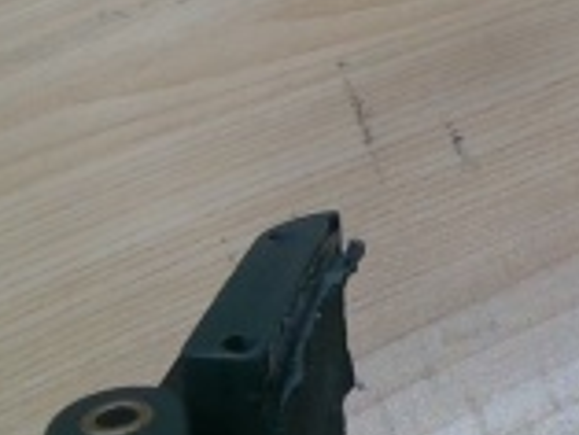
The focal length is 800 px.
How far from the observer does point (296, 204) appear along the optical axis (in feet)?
0.675

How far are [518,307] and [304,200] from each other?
61 mm

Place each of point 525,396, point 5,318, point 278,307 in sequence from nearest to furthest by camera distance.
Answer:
1. point 278,307
2. point 525,396
3. point 5,318

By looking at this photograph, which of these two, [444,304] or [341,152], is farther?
[341,152]

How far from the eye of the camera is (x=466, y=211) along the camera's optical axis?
18.9 centimetres

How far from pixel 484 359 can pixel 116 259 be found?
99 millimetres

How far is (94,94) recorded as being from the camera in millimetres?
244

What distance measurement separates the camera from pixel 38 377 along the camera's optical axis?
0.681 feet

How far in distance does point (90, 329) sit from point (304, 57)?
0.091m

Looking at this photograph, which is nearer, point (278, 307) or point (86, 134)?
point (278, 307)

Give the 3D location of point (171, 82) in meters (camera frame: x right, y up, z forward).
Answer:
(-0.032, 0.038, 0.236)

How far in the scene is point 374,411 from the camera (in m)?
0.176

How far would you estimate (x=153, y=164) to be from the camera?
0.226m

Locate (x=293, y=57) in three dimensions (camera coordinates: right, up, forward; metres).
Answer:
(0.002, 0.045, 0.227)

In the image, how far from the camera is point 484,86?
0.665ft

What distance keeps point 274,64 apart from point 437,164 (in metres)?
0.058

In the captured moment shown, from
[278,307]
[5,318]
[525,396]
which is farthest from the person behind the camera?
[5,318]

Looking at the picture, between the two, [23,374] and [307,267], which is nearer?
[307,267]

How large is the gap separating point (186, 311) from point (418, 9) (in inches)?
4.03

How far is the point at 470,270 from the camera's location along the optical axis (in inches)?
7.17

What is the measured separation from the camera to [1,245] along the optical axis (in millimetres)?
229

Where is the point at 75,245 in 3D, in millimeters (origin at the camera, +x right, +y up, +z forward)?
(-54, -7, 222)

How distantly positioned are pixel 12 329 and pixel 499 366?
0.123m
